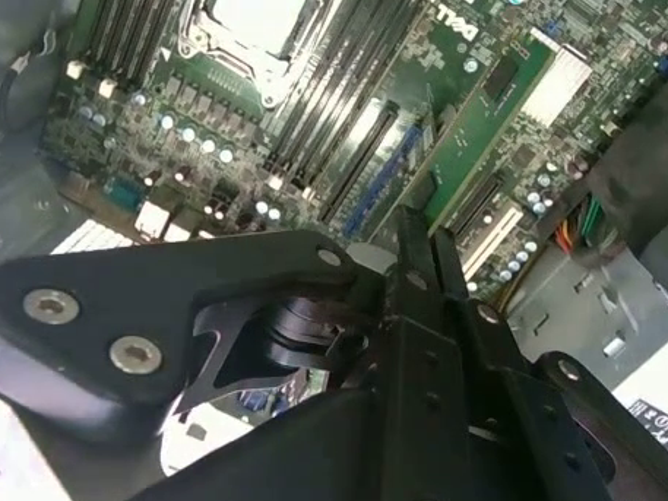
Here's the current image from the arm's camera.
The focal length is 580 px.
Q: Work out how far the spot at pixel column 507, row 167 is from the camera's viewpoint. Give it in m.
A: 0.368 m
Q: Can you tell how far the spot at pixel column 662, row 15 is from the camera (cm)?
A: 31.4 cm
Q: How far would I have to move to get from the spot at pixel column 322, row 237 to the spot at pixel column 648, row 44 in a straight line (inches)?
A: 11.5 in
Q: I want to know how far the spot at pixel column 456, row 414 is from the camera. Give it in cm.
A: 8.4 cm
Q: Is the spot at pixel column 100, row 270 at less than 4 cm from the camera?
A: no
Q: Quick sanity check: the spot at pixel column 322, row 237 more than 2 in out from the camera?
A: yes
